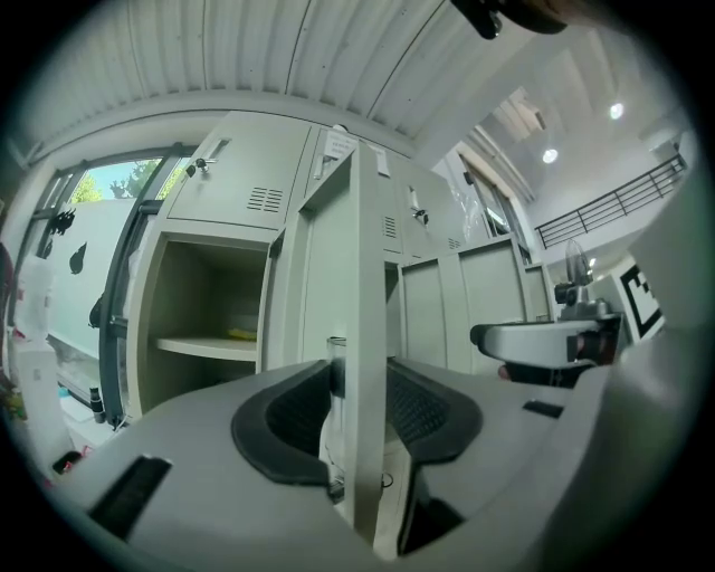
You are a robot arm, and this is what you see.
The estimated depth of pixel <277, 197> from the camera is 0.33 m.
The estimated depth of pixel <441, 181> from the camera is 0.63 m.
The estimated depth of pixel <263, 169> from the camera is 0.33 m.
The estimated depth of pixel <222, 245> from the camera is 0.29 m.
The estimated depth of pixel <427, 235> from the camera is 0.48 m.
